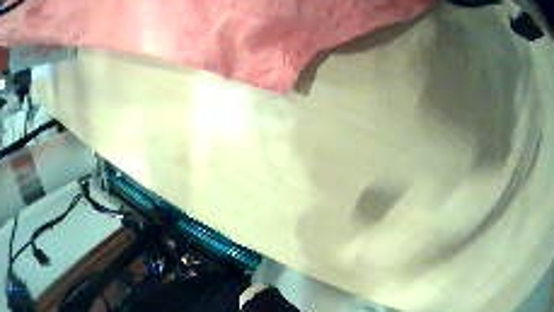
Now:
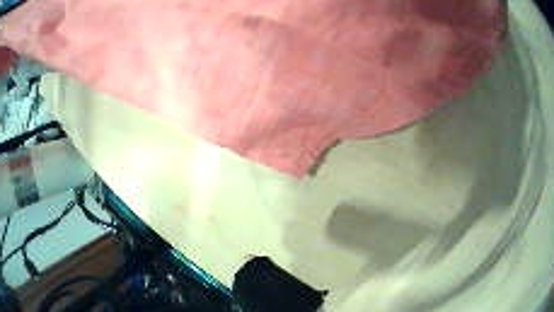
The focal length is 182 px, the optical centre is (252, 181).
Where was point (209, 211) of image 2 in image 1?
[206, 159]
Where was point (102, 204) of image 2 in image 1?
[109, 191]
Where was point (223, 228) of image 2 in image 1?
[223, 174]
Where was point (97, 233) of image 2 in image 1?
[111, 229]
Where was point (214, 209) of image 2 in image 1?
[210, 155]
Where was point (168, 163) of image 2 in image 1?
[161, 118]
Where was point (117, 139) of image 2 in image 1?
[112, 111]
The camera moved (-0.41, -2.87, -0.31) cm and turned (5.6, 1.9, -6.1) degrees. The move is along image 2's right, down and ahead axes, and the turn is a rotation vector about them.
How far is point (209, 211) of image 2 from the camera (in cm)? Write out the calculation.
Same point in image 1: (206, 159)
Lens distortion: small
Corrected for the turn = (206, 159) rotated by (-5.6, -1.9, 6.1) degrees = (202, 172)
Shift in y = 172 - 211 = -39 px
Pixels from centre = 172 - 181 = -9 px
Depth = (focal length * move down - pixels from centre * move ahead) / shift = (182 * (-2.87) - (-9) * (-0.31)) / (-39) = (-522.34 - 2.79) / (-39) = -525.13 / (-39) = 13.5 cm
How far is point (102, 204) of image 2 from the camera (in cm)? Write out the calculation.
Same point in image 1: (109, 191)
Lens distortion: too large to triangulate
Depth by eye ~ 31.1 cm
